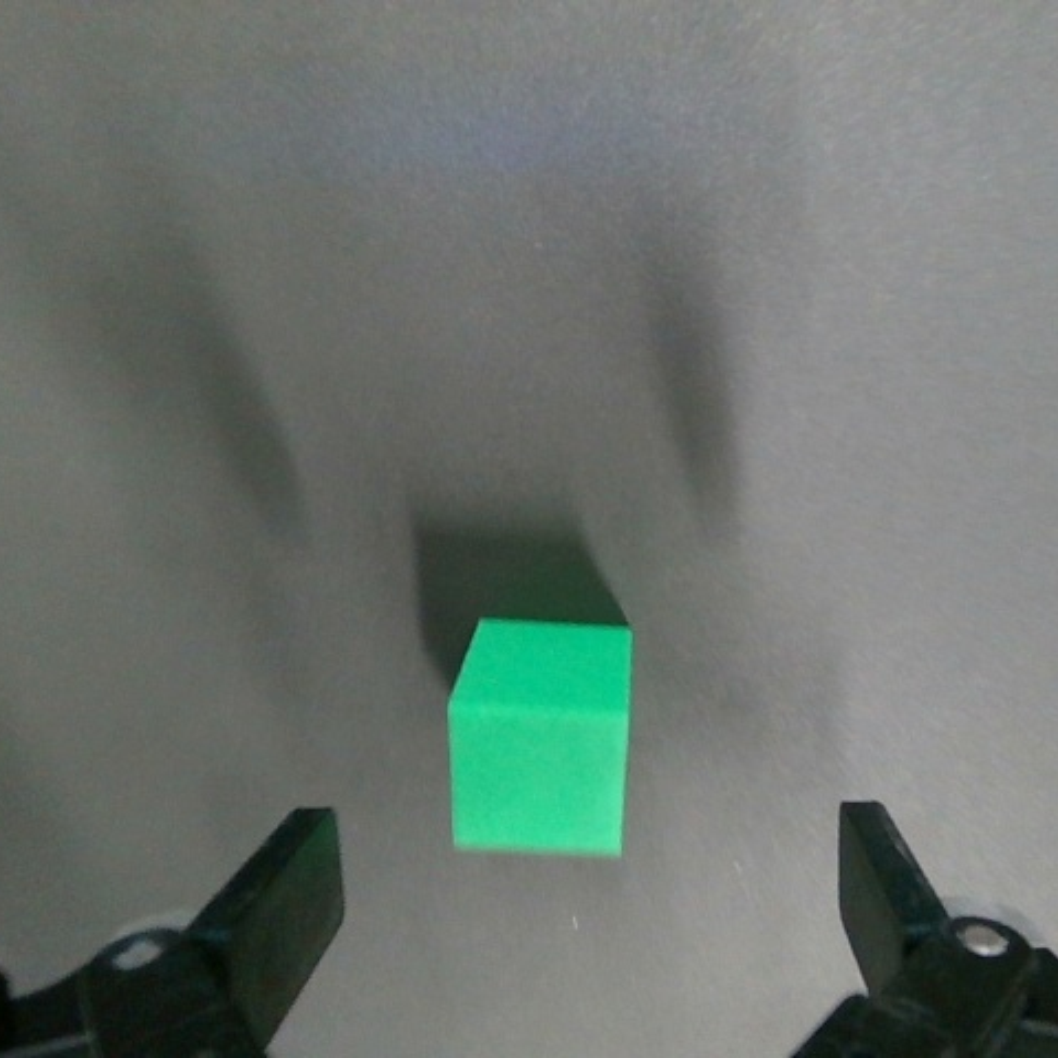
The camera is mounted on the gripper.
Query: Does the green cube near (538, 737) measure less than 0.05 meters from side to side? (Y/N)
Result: Y.
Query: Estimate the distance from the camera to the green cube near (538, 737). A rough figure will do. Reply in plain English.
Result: Along the camera's viewing axis, the green cube near (538, 737) is 0.17 meters out.
